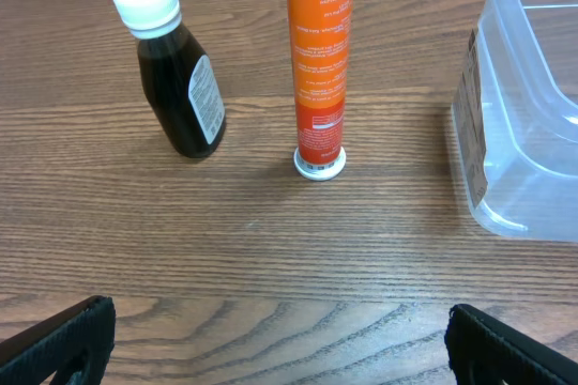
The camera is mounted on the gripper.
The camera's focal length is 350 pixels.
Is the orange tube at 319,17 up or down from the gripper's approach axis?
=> up
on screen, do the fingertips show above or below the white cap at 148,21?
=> below
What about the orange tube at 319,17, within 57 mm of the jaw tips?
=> no
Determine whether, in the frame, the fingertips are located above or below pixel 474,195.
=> below
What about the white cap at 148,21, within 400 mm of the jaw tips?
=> yes
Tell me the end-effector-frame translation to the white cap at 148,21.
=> left by 64 mm, up by 73 mm, forward by 119 mm
